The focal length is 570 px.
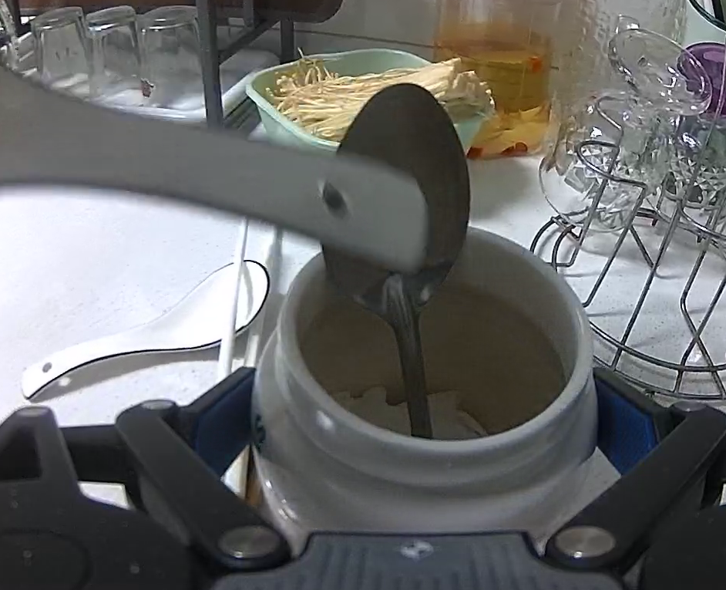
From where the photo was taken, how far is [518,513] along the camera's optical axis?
0.092 meters

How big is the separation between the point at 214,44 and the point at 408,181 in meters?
0.315

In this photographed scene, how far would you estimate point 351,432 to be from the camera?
0.089 meters

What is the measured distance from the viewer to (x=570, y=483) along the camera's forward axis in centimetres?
9.8

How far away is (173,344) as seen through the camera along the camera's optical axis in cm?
26.3

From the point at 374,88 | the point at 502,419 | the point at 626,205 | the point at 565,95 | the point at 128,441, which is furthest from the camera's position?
the point at 565,95

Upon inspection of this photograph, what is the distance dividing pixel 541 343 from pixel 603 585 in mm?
77

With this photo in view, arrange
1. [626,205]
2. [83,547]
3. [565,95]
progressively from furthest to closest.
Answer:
[565,95], [626,205], [83,547]

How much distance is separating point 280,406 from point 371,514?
2.5 centimetres

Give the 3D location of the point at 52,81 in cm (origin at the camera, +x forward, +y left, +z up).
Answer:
(46.6, 30.7, 19.6)

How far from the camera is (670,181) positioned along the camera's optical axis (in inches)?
10.84

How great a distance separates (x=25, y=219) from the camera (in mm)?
348

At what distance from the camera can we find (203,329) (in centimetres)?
26.6

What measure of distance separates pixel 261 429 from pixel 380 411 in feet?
0.135

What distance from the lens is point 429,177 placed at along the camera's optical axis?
3.78 inches

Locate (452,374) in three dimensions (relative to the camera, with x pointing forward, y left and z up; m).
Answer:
(0.145, -0.023, -0.021)

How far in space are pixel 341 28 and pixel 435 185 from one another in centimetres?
45.8

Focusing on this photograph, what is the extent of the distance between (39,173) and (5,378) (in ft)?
0.744

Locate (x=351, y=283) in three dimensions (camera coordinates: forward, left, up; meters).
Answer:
(0.101, 0.002, 0.002)

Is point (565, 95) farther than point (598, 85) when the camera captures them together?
Yes

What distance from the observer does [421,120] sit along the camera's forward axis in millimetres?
98

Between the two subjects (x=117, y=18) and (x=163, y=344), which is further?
(x=117, y=18)

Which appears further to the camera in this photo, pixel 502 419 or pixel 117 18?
pixel 117 18
